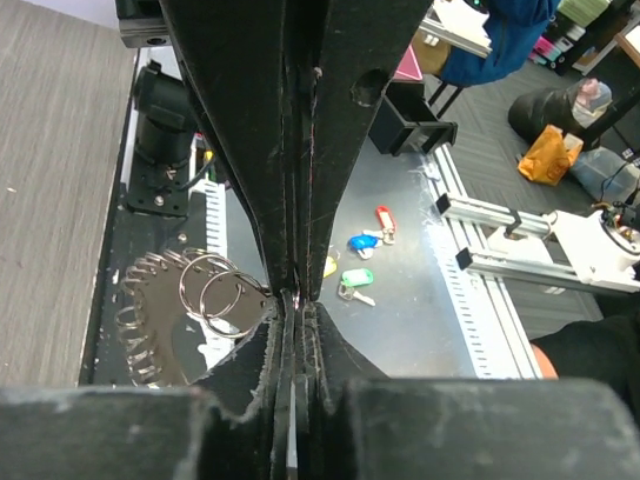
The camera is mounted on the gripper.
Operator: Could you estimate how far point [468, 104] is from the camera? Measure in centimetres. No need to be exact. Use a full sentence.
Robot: The distance from the camera to point [468, 104] is 319 centimetres.
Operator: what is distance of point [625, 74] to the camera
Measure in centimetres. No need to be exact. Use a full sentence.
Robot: From where the picture was taken, point [625, 74] is about 405 centimetres away.
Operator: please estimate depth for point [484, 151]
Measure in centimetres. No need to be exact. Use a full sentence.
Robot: From where the picture was taken, point [484, 151] is about 285 centimetres away.
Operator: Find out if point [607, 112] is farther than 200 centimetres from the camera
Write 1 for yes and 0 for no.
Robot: 1
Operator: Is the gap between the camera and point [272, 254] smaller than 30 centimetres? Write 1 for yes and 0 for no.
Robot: 1
